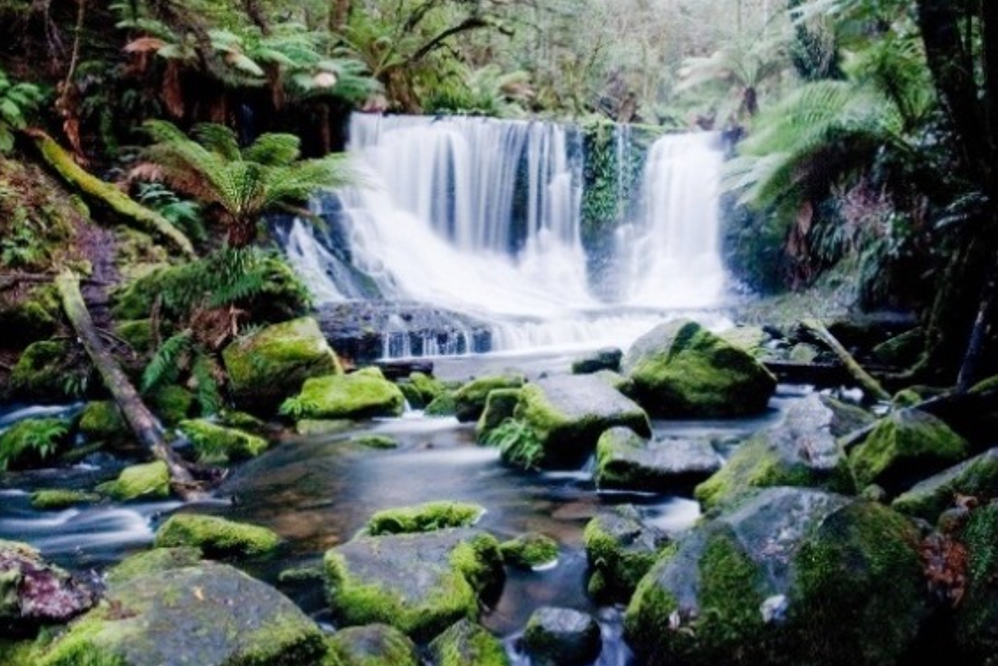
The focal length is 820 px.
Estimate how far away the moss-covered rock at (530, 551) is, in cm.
410.5
